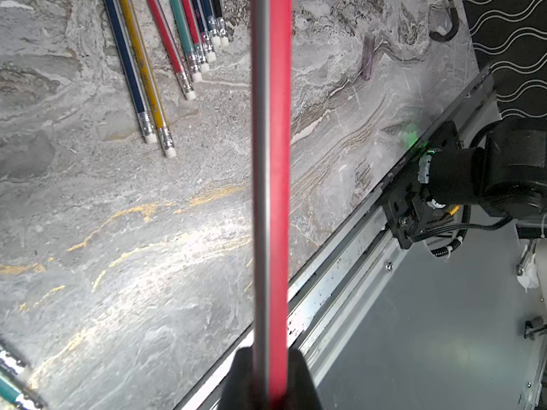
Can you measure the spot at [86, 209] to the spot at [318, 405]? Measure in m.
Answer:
About 0.175m apart.
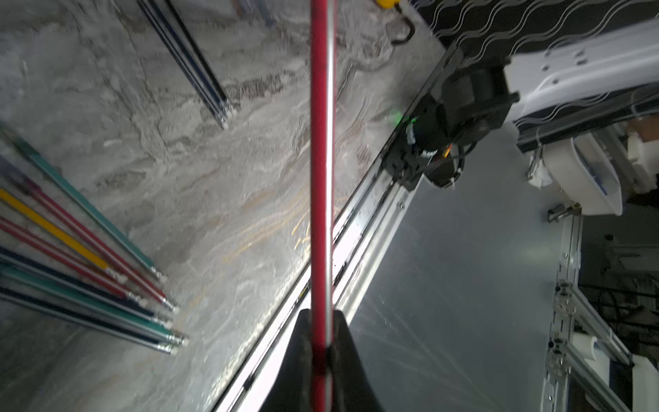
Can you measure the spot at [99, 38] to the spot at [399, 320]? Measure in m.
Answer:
About 0.483m apart.
